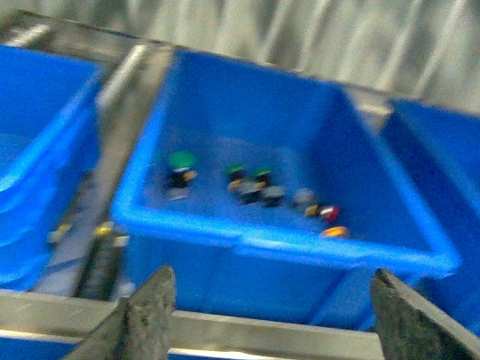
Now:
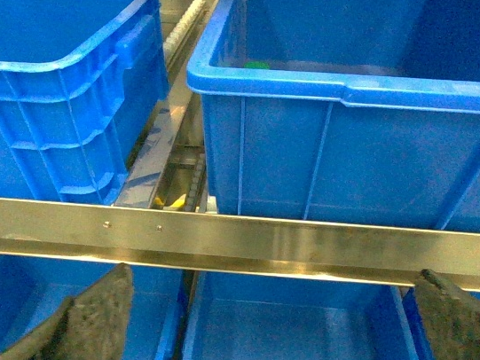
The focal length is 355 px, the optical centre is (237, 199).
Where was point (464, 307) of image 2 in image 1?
on the gripper
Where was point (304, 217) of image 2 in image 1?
[205, 310]
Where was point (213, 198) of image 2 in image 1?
[128, 289]
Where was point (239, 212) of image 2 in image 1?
hidden
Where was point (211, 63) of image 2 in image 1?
[135, 194]
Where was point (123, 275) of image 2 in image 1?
on the gripper
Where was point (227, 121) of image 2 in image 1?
[144, 242]
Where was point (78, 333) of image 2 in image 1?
on the gripper
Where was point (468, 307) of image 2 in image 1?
on the gripper
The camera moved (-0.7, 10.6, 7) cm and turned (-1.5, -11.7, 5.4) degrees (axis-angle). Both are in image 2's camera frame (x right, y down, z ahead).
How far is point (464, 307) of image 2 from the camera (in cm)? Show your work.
In image 1: it moves with the camera, so can't triangulate
Depth by eye ~ 8.2 cm
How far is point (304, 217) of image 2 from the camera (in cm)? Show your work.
In image 1: (205, 310)
Lens distortion: small
Without the rotation = (205, 310) rotated by (1.5, 11.7, -5.4) degrees = (288, 300)
Parallax in y = 300 - 217 = 83 px
Pixels from centre = 300 - 199 = 101 px
Depth = (focal length * move down - pixels from centre * move ahead) / parallax = (355 * 10.6 - 101 * 7) / 83 = (3763 - 707) / 83 = 3056 / 83 = 36.8 cm
